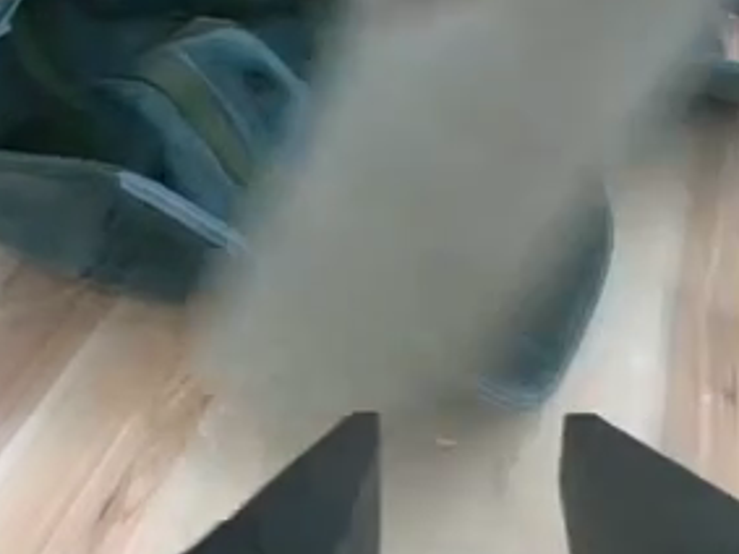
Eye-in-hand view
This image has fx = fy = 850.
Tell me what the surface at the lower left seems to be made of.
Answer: Wood or wood-look planks
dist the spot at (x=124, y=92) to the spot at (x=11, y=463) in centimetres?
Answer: 12.8
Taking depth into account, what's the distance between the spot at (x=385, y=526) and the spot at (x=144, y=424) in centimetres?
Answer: 7.6
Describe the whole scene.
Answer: A wooden-looking floor with light brown planks is seen from above, with dark blue-green items at the upper left. A large, blurry greyish-beige shape covers much of the middle, with a dark bluish curved edge to its right. Two dark gripper fingers show at the bottom.
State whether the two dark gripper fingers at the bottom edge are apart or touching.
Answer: Apart
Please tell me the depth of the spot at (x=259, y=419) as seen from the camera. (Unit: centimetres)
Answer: 25.7
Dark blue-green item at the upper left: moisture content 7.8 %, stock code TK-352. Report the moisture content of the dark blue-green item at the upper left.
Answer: Its moisture content is 7.8 %.
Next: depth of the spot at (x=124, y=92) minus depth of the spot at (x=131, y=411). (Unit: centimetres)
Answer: 4.0
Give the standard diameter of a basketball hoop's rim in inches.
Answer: A standard basketball rim is 18 inches across on the inside.
